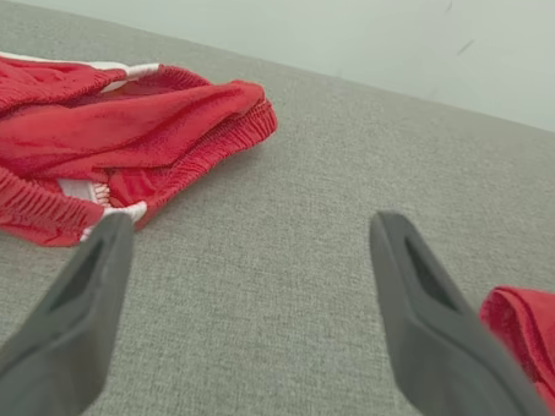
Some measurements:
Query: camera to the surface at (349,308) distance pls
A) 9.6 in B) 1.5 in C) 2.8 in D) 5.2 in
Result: A
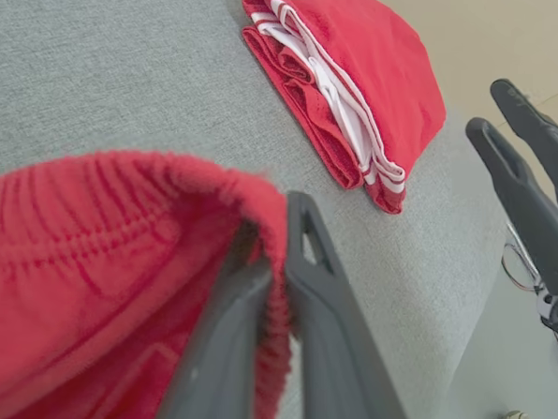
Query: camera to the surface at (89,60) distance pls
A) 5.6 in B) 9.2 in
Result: B
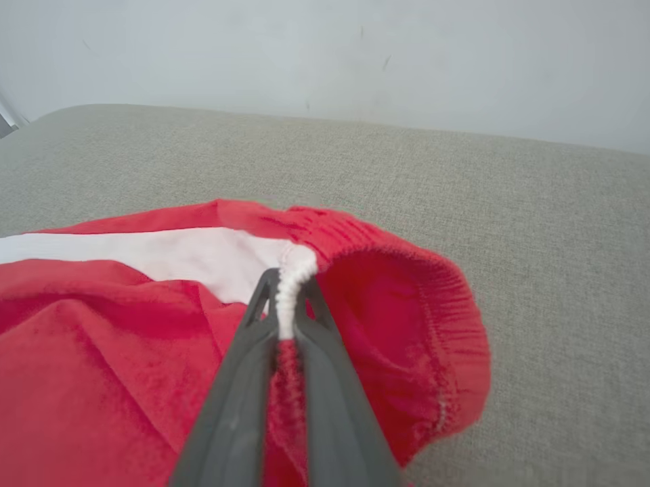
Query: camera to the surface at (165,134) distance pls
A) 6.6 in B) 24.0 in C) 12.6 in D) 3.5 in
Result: C
